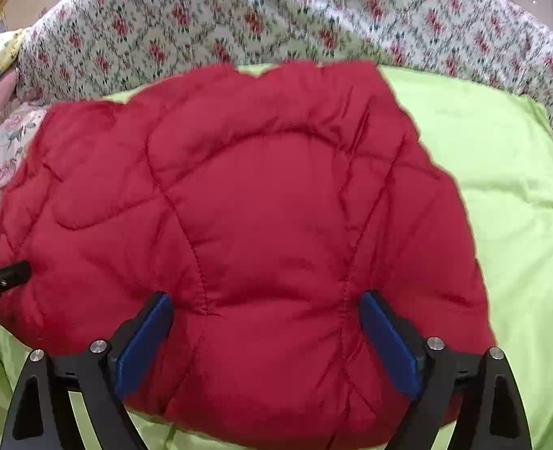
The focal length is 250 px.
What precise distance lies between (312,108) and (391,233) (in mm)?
100

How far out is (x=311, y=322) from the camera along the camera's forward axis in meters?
0.090

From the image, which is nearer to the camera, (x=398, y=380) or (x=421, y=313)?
(x=398, y=380)

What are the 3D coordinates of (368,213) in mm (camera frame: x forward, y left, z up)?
(116, -45, 5)

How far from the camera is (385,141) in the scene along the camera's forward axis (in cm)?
14.0

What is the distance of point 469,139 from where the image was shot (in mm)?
261

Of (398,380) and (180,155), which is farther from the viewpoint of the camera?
(180,155)

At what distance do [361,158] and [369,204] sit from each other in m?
0.035

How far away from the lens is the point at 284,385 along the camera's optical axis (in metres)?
0.078

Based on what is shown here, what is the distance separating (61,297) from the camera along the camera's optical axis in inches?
3.50

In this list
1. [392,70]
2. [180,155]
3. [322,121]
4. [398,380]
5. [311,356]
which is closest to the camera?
[398,380]

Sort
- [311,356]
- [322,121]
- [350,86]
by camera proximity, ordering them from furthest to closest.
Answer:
[350,86]
[322,121]
[311,356]

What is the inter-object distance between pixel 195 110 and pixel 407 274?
0.168 metres

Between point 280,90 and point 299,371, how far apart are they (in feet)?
0.554

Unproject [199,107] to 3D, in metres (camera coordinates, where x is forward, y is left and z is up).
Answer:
(0.162, 0.056, 0.086)

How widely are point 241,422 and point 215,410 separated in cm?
1.1

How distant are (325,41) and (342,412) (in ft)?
1.756

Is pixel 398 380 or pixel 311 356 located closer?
pixel 398 380

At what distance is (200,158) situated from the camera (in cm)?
13.1

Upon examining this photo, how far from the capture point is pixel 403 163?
126 mm

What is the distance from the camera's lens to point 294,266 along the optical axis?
98 millimetres

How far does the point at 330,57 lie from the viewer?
0.409m

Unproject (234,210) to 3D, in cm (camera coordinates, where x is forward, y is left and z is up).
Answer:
(11.1, 1.9, 0.7)
